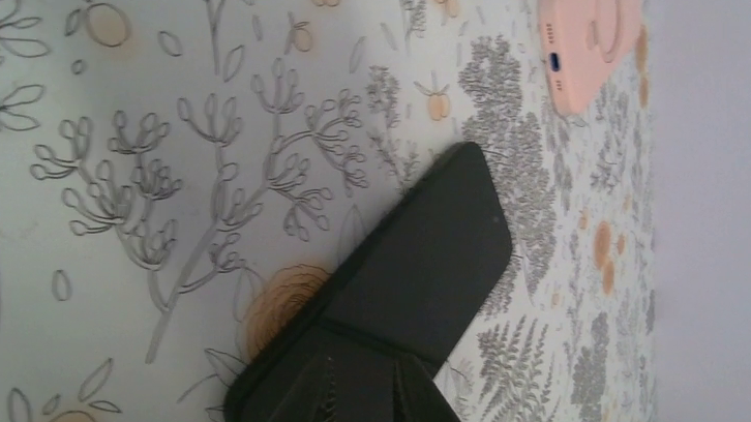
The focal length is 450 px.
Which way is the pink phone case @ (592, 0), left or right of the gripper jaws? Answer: right
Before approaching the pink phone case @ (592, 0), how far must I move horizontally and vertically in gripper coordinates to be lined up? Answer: right by 5.2 in; up by 3.1 in
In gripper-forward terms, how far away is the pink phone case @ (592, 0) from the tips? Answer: roughly 9.1 in
